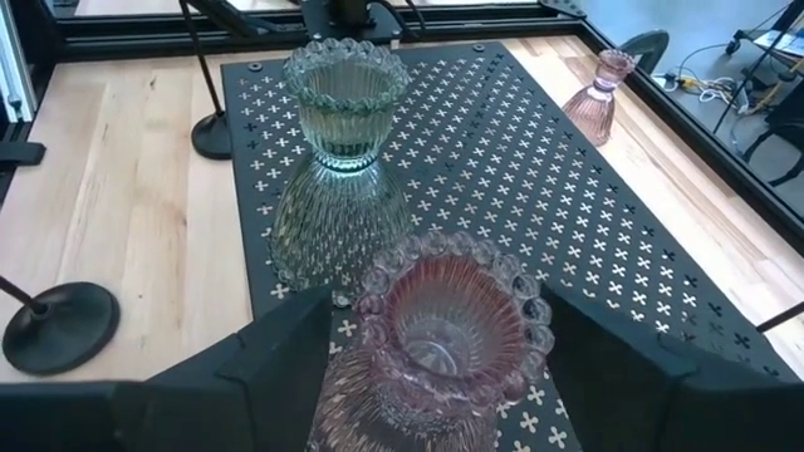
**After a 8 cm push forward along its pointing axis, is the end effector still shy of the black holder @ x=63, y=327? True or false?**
True

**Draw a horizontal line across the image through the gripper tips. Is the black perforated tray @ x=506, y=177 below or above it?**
Above

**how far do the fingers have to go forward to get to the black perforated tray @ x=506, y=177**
About 13.8 cm

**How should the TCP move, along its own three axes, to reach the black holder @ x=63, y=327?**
Left 24.2 cm, down 10.6 cm and forward 14.0 cm

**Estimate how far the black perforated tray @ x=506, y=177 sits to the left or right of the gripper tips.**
Right 5.2 cm

